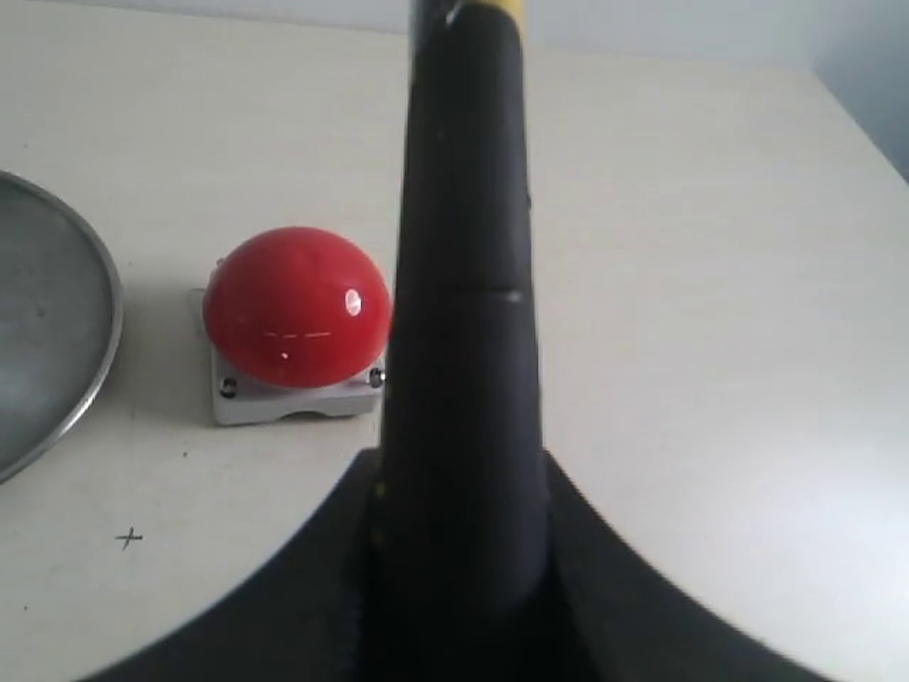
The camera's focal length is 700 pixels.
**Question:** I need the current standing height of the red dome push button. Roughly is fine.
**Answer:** 7 centimeters.

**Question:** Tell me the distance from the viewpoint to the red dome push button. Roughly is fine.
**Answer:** 32 centimeters.

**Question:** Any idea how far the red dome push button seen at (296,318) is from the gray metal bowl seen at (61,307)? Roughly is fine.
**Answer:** 13 centimeters.

